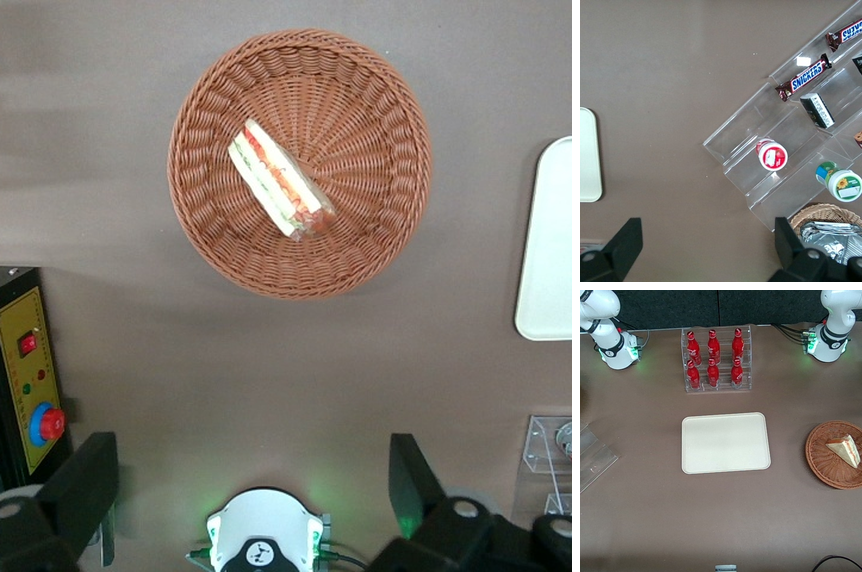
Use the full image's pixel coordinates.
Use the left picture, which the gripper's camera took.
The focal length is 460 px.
- the basket seen at <384, 214> span across (mm): 290
- range to the sandwich seen at <279, 179> (mm): 474
- the basket seen at <384, 214> distance to camera (mm): 558
